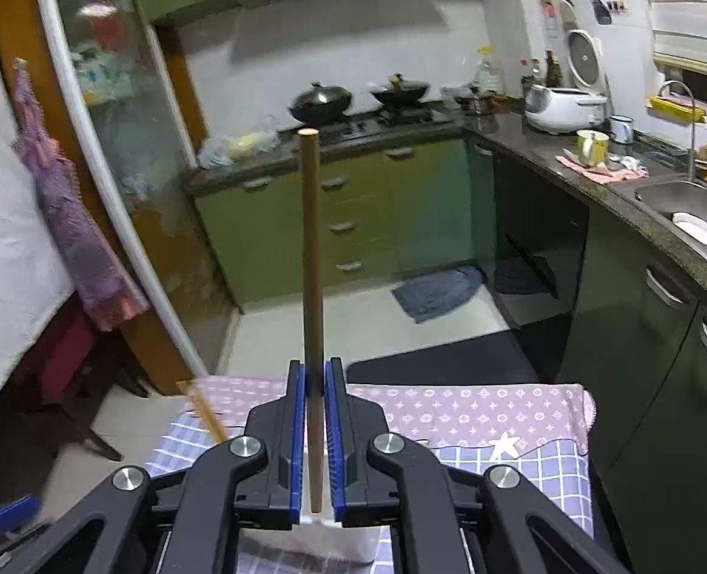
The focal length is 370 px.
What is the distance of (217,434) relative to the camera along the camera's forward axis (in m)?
0.284

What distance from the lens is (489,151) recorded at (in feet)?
4.342

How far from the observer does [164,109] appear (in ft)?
4.736

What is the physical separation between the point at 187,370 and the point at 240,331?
475mm

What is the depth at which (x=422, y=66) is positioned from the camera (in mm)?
1809

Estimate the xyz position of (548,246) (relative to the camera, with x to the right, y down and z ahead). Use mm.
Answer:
(619, -124, 1063)

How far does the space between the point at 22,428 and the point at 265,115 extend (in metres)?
2.151

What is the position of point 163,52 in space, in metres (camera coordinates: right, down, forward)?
(-0.915, -1.188, 1.422)

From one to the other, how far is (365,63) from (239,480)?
2127 millimetres

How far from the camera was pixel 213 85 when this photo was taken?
69.48 inches

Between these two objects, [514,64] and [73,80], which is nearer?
[73,80]

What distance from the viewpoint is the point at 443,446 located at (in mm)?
433

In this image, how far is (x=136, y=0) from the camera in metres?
1.140

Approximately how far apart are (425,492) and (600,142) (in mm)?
1092

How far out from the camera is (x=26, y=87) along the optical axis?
0.735 m

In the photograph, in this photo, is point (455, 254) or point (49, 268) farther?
point (455, 254)

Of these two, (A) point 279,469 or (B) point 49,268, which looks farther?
(B) point 49,268

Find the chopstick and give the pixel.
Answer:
(310,246)
